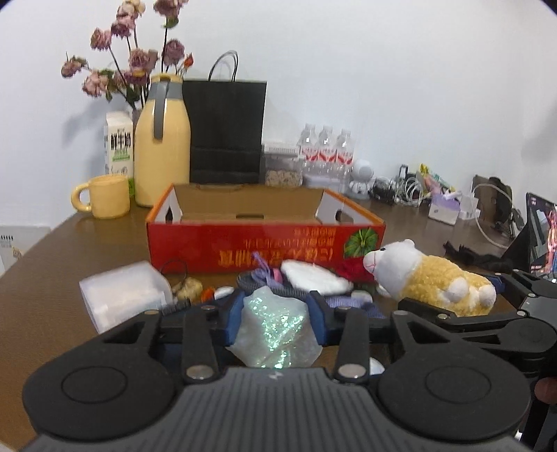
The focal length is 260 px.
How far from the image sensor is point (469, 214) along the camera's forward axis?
0.778 metres

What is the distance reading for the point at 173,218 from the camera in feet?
1.361

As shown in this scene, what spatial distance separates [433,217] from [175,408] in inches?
33.36

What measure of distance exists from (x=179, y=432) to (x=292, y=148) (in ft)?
2.267

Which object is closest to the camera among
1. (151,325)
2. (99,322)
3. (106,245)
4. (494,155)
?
(151,325)

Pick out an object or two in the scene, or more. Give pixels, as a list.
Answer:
- iridescent bag [275,327]

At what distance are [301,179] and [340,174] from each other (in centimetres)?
14.5

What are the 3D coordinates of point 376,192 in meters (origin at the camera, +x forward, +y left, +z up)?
(0.868, -0.352, 0.142)

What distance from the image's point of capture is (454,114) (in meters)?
0.870

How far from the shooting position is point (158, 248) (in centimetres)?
28.9

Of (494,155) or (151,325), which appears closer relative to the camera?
(151,325)

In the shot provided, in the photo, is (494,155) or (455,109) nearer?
(455,109)

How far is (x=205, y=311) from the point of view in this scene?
0.319ft

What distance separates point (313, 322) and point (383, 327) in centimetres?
3.5

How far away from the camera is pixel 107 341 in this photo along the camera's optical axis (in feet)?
0.227

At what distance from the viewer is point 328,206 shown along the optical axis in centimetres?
53.6

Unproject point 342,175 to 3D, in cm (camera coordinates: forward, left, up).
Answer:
(83.0, -21.5, 18.8)

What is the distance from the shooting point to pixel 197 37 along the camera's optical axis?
620 mm
